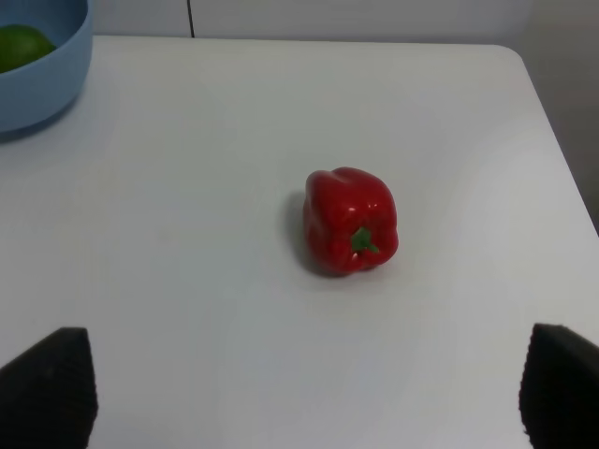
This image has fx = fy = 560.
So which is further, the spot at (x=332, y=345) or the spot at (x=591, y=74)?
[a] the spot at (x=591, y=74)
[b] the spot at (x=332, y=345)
a
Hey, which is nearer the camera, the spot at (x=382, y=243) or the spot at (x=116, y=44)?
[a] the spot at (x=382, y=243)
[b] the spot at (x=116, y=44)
a
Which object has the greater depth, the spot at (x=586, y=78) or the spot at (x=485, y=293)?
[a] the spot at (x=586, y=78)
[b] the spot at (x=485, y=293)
a
